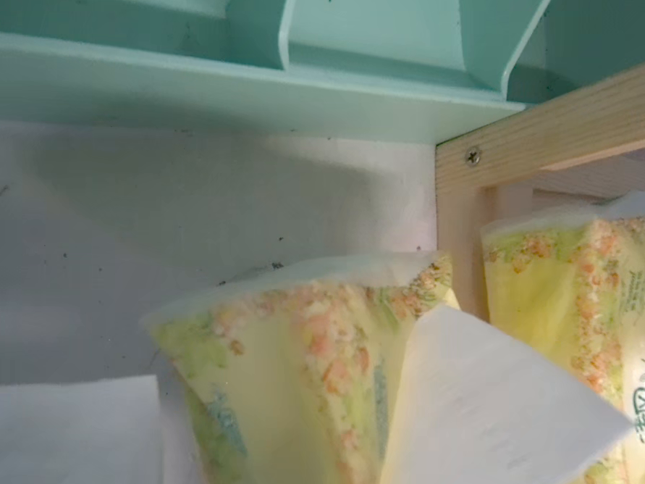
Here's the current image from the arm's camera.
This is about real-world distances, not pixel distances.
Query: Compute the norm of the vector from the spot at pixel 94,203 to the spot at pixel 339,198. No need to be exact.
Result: approx. 8 cm
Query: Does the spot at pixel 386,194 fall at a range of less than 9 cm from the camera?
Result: no
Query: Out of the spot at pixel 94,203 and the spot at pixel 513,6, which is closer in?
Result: the spot at pixel 94,203
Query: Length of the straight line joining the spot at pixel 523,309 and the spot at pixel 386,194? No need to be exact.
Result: approx. 6 cm
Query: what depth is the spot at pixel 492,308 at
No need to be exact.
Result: approx. 18 cm
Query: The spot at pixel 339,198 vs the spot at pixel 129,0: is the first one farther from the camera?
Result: yes
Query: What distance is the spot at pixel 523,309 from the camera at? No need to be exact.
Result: approx. 17 cm
